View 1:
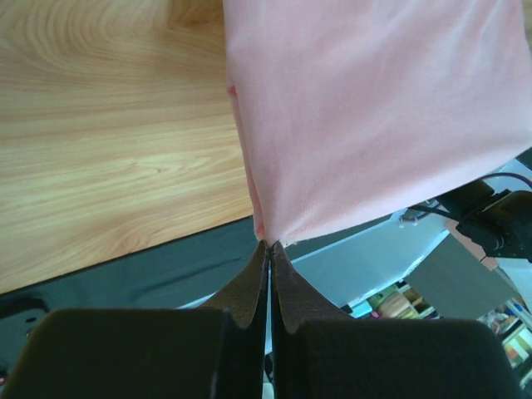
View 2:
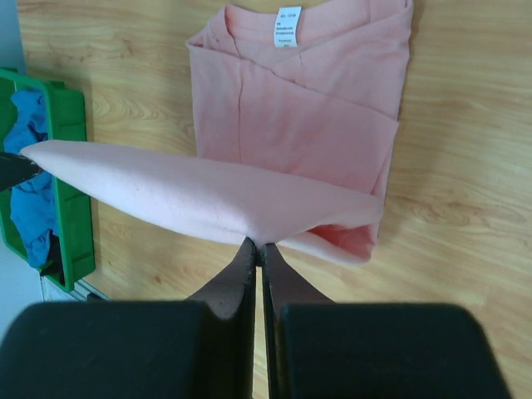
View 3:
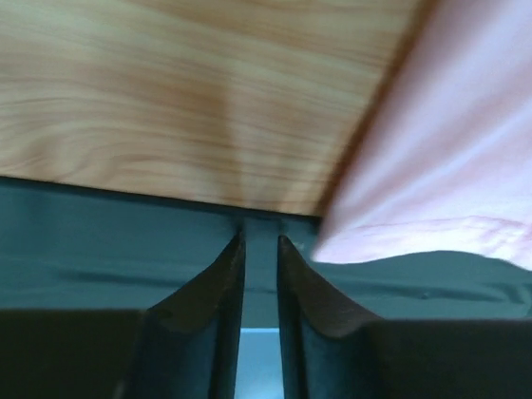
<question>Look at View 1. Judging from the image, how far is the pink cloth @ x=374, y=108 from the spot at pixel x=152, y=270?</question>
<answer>Somewhere around 22.3 cm.</answer>
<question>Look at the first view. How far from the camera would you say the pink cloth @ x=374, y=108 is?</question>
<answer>Its depth is about 18.3 cm.</answer>
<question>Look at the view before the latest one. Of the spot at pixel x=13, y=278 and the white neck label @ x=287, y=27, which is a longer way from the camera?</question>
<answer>The spot at pixel x=13, y=278 is deeper.</answer>
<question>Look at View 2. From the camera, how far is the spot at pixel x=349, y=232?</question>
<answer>Around 31.3 cm.</answer>
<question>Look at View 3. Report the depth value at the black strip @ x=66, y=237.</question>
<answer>It's about 13.3 cm away.</answer>
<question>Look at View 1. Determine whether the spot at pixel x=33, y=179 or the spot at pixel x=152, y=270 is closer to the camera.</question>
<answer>The spot at pixel x=33, y=179.</answer>
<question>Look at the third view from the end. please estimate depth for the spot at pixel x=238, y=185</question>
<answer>Maybe 26.5 cm.</answer>
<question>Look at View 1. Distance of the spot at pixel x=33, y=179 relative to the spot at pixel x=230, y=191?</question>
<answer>Close to 13.2 cm.</answer>
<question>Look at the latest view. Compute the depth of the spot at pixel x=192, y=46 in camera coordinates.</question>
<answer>Close to 8.1 cm.</answer>
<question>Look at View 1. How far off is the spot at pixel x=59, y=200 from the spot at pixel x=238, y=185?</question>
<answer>My estimate is 12.4 cm.</answer>
